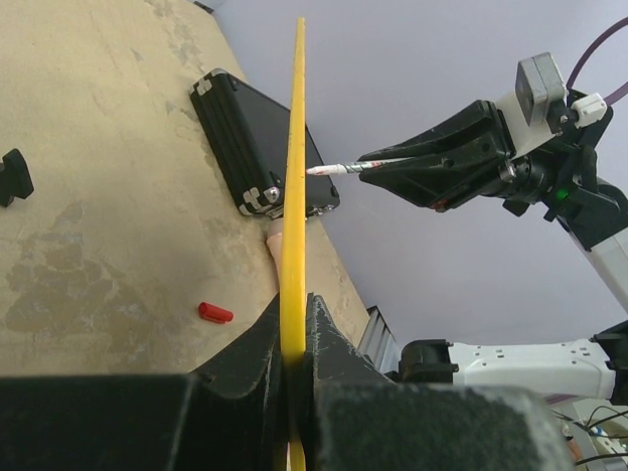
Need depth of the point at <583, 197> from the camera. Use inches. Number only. 15
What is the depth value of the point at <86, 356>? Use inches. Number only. 11
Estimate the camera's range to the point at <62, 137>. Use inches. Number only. 13
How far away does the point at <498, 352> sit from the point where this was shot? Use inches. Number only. 21
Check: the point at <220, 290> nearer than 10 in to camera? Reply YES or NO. NO.
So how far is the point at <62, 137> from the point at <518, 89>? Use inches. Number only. 15
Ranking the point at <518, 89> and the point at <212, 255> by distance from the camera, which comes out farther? point at <212, 255>
